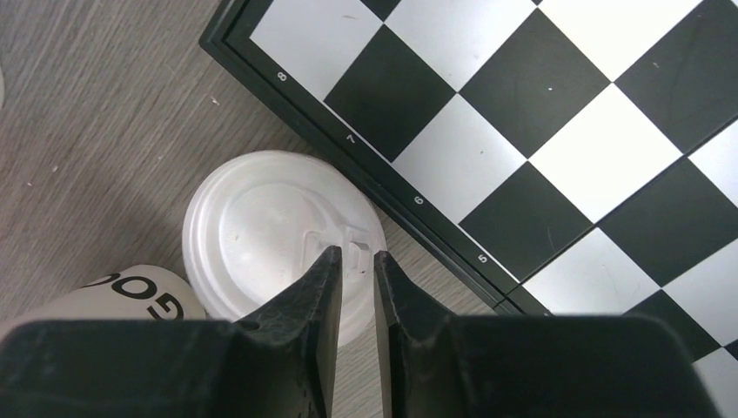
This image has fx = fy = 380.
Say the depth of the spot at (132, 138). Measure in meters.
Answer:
about 0.185 meters
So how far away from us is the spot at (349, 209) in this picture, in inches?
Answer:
about 6.5 inches
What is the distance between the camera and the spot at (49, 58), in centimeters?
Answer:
about 18.0 centimeters
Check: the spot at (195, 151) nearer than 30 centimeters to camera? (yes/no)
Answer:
yes
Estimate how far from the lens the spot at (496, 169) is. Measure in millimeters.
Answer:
about 140 millimeters
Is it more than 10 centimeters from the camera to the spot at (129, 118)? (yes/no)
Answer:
yes
